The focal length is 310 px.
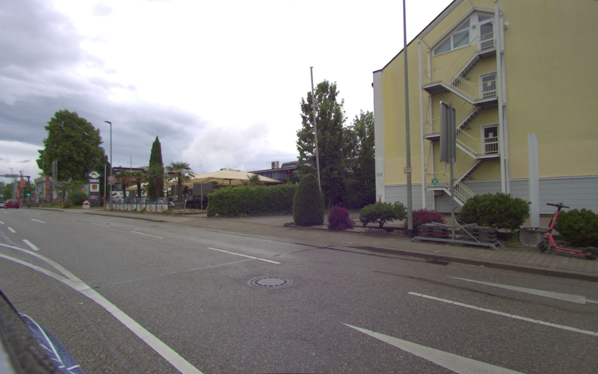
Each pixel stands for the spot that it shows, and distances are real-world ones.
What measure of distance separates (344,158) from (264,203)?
12814 millimetres

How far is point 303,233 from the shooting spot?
510 inches

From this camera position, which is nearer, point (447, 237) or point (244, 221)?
point (447, 237)

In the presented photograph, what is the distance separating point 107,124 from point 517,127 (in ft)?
111

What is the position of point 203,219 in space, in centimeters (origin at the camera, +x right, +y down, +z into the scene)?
(-580, 205, 1974)

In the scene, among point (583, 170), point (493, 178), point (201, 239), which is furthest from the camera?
point (493, 178)

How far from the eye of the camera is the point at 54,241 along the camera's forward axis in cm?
1064

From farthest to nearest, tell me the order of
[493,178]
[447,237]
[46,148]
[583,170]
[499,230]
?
[46,148], [493,178], [583,170], [447,237], [499,230]

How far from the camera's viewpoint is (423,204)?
65.3ft

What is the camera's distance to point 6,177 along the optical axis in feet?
177

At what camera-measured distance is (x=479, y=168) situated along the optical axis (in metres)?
19.7

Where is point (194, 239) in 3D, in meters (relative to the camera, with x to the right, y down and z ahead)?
(-3.69, 1.94, 11.47)

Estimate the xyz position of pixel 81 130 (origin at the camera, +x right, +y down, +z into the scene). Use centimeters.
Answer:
(-4291, -1084, 6267)

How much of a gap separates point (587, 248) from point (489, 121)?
1381 cm

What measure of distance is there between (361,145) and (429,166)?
14630mm

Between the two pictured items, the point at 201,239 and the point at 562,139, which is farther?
the point at 562,139

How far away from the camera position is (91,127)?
6487 cm

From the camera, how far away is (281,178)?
3103 cm

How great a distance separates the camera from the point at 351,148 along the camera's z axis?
3131 centimetres

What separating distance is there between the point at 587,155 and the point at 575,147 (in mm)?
605

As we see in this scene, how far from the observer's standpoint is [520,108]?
722 inches

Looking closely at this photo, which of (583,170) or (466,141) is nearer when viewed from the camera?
(583,170)

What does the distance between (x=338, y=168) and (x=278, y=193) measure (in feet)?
23.1
